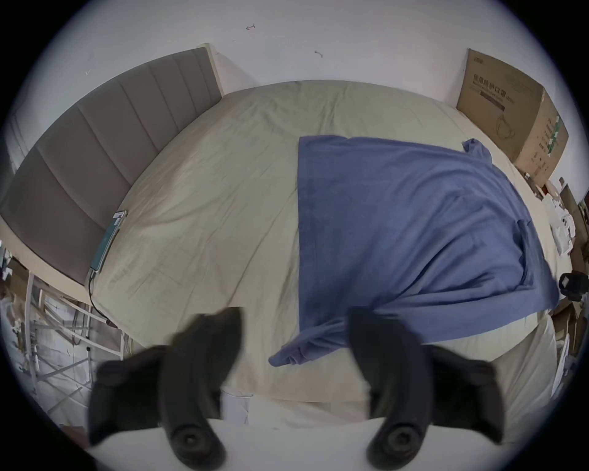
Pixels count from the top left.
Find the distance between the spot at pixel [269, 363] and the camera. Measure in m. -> approx. 0.136 meters
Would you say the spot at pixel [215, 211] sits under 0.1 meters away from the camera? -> no
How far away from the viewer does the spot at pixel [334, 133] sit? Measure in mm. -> approx. 329 millimeters
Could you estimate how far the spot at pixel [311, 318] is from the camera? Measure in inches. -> approx. 6.1 inches
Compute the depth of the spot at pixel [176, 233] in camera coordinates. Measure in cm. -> approx. 23.2 centimeters
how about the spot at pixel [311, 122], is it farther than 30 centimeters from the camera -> yes
